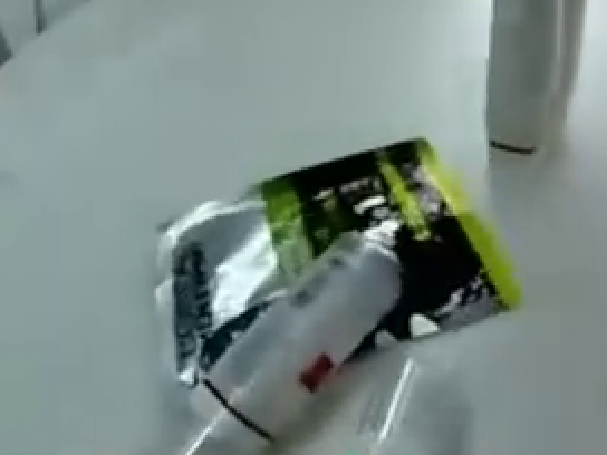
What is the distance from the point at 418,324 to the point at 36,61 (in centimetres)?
79.1

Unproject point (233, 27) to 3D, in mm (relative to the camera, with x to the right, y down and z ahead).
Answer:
(-81, -214, 472)

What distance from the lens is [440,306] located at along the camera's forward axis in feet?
0.611

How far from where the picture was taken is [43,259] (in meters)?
0.285

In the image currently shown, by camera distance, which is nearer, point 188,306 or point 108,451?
point 108,451

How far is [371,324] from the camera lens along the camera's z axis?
0.176 metres

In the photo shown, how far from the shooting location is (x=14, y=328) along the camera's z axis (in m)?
0.250

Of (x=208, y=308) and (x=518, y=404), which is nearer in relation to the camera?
(x=518, y=404)

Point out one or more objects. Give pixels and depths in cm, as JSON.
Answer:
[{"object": "white worktop", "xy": [34, 219], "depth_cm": 32.3}, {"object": "green-and-black sachet", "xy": [400, 219], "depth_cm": 22.2}, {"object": "white bottle", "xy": [277, 362], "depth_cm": 15.6}]

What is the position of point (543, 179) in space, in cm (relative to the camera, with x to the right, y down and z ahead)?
(12.3, -2.9, 22.5)

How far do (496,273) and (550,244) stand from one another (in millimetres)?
32

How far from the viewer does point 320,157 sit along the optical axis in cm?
27.3

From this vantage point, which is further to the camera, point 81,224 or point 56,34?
point 56,34

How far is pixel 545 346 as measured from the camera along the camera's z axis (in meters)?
0.163

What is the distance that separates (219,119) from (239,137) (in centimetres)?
3.5

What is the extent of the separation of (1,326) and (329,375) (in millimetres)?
222

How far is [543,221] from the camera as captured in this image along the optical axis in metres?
0.205

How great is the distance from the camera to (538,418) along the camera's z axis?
145 mm
